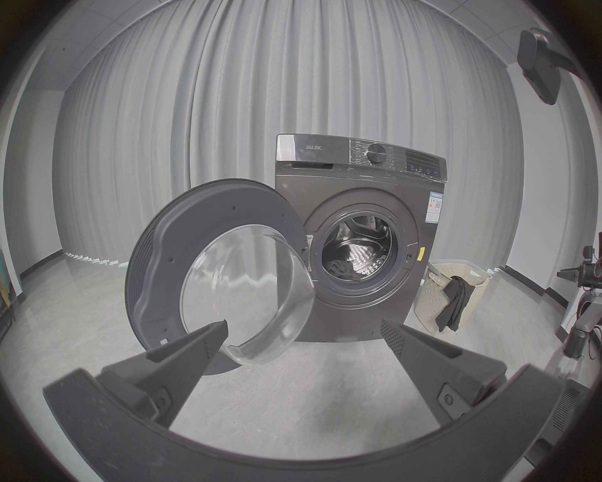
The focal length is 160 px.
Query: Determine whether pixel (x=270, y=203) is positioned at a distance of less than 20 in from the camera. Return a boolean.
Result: True
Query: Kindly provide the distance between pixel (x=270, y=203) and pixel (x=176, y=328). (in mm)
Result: Roughly 298 mm
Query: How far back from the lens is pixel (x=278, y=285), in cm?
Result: Roughly 41.8 cm
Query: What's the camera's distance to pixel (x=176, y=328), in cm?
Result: Roughly 21.5 cm
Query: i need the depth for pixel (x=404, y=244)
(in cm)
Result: Roughly 53.7 cm
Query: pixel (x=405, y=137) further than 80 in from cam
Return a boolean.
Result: False
